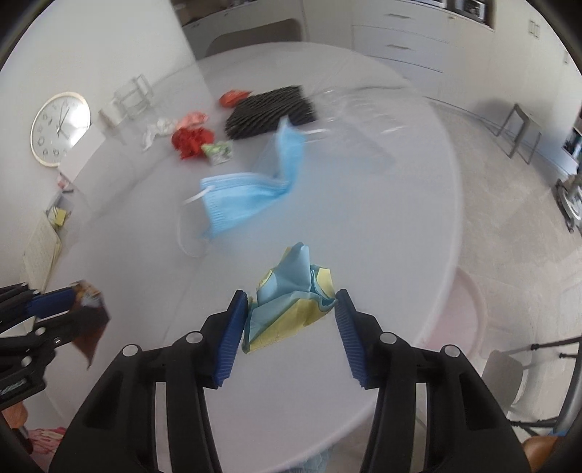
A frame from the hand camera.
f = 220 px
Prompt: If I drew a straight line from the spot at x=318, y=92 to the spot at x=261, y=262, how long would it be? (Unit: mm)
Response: 322

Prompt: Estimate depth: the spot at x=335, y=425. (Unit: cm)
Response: 13

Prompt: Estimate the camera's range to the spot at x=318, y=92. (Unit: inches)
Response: 13

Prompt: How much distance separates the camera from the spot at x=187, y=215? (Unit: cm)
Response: 25

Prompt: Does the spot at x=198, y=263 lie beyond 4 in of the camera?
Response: yes

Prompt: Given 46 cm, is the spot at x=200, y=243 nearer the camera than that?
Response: yes

